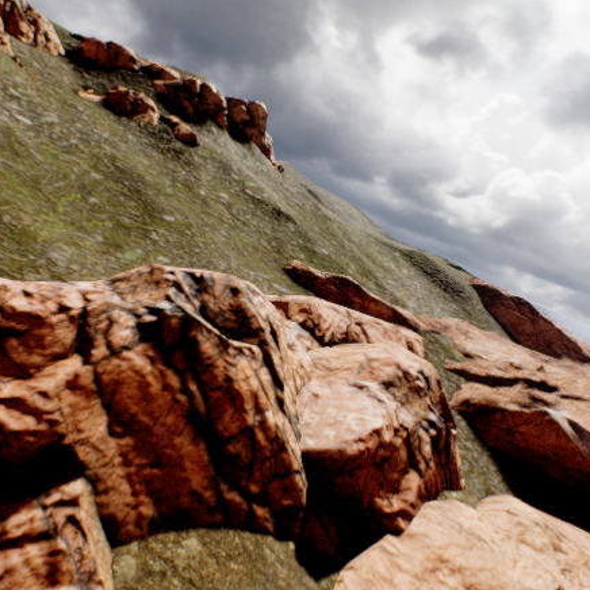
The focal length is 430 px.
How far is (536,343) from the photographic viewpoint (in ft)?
251

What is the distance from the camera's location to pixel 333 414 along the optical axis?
81.4 ft

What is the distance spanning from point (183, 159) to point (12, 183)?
25.6 metres

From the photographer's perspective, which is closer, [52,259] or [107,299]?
[107,299]

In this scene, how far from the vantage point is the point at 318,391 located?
89.1 feet

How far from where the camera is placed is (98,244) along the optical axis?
31228 millimetres

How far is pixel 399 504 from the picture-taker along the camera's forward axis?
912 inches

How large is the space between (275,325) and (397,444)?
964 centimetres

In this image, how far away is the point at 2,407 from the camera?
50.7 ft

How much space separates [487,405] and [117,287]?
110 ft

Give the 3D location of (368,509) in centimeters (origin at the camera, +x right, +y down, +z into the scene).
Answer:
(386, 1092, 2237)

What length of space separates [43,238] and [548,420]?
40.2 meters

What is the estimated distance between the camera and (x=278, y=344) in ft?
83.6

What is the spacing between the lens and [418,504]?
23.8m

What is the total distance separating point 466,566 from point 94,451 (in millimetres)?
17980

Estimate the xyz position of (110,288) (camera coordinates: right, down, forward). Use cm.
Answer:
(-853, -33, 2099)

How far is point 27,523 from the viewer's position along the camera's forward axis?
14.5 meters

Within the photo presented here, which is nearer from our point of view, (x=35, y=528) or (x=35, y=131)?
(x=35, y=528)

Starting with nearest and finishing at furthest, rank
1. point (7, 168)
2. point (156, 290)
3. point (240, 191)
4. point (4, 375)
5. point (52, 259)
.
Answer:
1. point (4, 375)
2. point (156, 290)
3. point (52, 259)
4. point (7, 168)
5. point (240, 191)

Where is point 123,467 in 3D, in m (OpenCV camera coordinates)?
(-6.26, 6.36, 16.91)

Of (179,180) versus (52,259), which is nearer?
(52,259)

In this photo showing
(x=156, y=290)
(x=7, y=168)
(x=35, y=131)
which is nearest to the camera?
(x=156, y=290)

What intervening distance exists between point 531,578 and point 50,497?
73.9 feet
